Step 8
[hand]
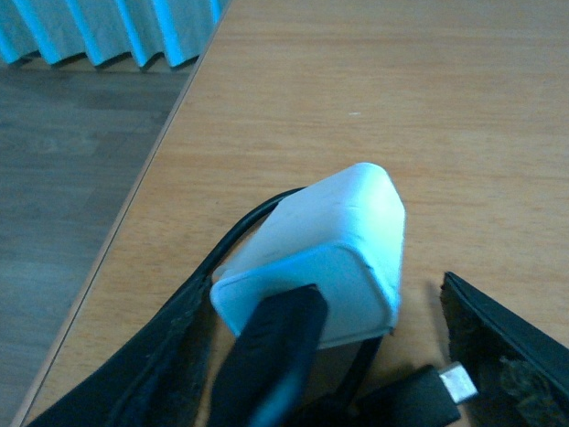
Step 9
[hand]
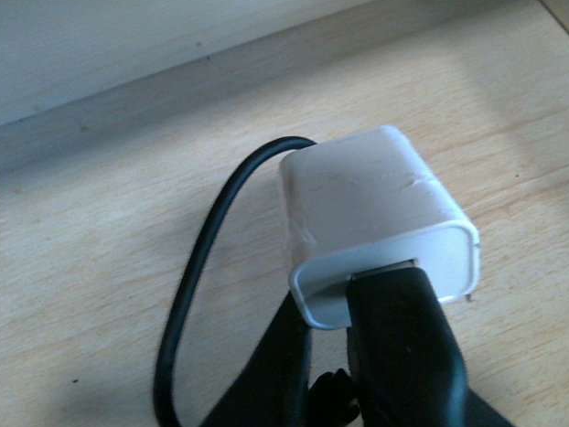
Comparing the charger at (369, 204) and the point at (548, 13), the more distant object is the point at (548, 13).
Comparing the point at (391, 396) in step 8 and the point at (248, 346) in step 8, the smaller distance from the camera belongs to the point at (248, 346) in step 8.
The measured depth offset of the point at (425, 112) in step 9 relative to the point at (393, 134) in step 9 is 4 in.
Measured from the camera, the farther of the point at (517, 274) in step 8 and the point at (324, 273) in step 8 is the point at (517, 274) in step 8.
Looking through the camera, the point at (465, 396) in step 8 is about 3 in away.
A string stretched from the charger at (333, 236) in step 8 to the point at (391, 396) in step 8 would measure 2 in.
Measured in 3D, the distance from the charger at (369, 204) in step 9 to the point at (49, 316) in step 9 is 6 in.
